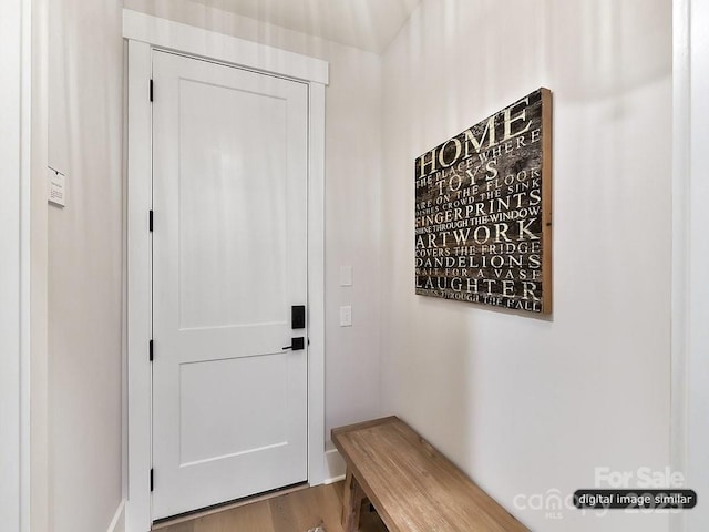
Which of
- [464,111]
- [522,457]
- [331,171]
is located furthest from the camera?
[331,171]

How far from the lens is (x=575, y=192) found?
3.18ft

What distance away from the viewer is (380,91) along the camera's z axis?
2.19 metres

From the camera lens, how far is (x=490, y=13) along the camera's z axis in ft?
4.25

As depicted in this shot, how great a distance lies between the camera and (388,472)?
4.66 feet

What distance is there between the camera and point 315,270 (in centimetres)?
198

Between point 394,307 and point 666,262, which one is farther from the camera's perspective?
point 394,307

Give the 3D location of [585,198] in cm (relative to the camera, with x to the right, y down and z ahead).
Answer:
(66, -19, 95)

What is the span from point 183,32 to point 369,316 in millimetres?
1890

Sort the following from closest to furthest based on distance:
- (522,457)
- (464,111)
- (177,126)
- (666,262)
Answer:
(666,262) < (522,457) < (464,111) < (177,126)

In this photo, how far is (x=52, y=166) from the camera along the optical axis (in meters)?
1.01

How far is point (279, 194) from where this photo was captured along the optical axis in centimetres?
192

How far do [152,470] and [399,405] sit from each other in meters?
1.35

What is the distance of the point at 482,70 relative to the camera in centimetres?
133

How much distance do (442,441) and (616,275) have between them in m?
1.11

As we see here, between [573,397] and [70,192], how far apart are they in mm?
1760

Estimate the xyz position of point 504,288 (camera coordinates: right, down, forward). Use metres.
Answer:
(0.54, 0.08, 1.18)

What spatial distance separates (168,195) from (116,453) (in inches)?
50.6

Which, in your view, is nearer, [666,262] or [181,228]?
[666,262]

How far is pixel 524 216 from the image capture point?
1.10 meters

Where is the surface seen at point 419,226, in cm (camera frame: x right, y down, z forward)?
(34, -21, 173)

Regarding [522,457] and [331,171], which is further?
[331,171]

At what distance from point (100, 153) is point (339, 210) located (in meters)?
1.20
